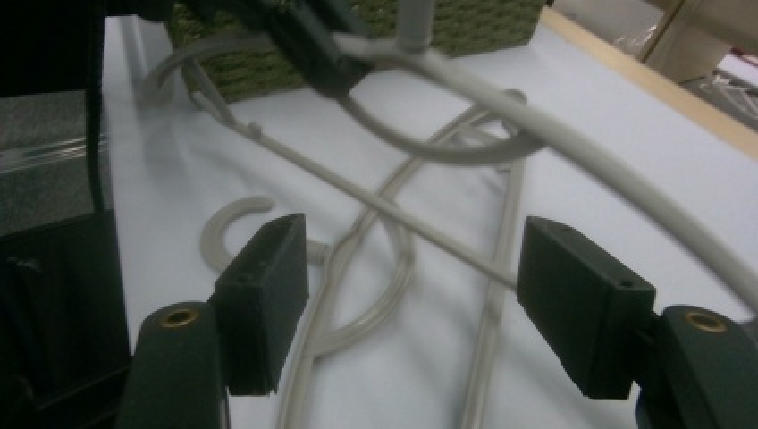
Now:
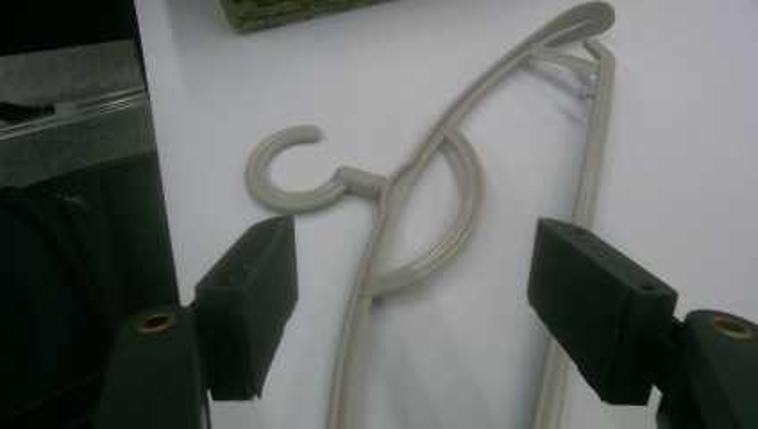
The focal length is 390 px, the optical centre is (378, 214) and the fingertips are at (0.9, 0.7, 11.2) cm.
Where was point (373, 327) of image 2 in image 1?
[312, 385]
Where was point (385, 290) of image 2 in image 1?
[325, 350]
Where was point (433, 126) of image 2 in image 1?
[374, 195]
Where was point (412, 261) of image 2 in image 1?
[352, 321]
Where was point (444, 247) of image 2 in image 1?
[379, 308]
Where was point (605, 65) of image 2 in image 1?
[517, 143]
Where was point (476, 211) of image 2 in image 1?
[406, 276]
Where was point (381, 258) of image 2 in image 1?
[322, 321]
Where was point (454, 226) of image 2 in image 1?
[388, 288]
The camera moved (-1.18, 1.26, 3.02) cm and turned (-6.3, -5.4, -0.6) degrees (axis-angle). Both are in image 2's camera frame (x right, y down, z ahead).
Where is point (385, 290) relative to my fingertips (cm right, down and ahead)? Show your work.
Match in image 1: (325, 350)
Lens distortion: small
Without the rotation = (325, 350) rotated by (6.3, 5.4, 0.6) degrees = (362, 302)
Disparity in x = 362 - 385 = -23 px
Pixels from centre = 362 - 378 = -16 px
Depth = (focal length * move right - pixels from centre * move ahead) / disparity = (390 * (-1.18) - (-16) * 3.02) / (-23) = (-460.2 - (-48.32)) / (-23) = -411.88 / (-23) = 17.9 cm
Right of the camera = (x - centre x) * depth / focal length = (385 - 378) * 17.9 / 390 = 0.3 cm
Down from the camera = (y - centre y) * depth / focal length = (290 - 214) * 17.9 / 390 = 3.5 cm
From the fingertips = (right, down, depth) - fingertips = (0.3, 3.5, 17.9) - (0.9, 0.7, 11.2) = (-0.6, 2.8, 6.7) cm
Is that point where the fingertips would close? no
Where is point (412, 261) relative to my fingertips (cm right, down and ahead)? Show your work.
Match in image 1: (352, 321)
Lens distortion: small
Without the rotation = (352, 321) rotated by (6.3, 5.4, 0.6) degrees = (388, 276)
Disparity in x = 388 - 412 = -24 px
Pixels from centre = 388 - 378 = 10 px
Depth = (focal length * move right - pixels from centre * move ahead) / disparity = (390 * (-1.18) - 10 * 3.02) / (-24) = (-460.2 - 30.2) / (-24) = -490.4 / (-24) = 20.4 cm
Right of the camera = (x - centre x) * depth / focal length = (412 - 378) * 20.4 / 390 = 1.8 cm
Down from the camera = (y - centre y) * depth / focal length = (261 - 214) * 20.4 / 390 = 2.5 cm
From the fingertips = (right, down, depth) - fingertips = (1.8, 2.5, 20.4) - (0.9, 0.7, 11.2) = (0.9, 1.8, 9.2) cm
Is that point where the fingertips would close? no
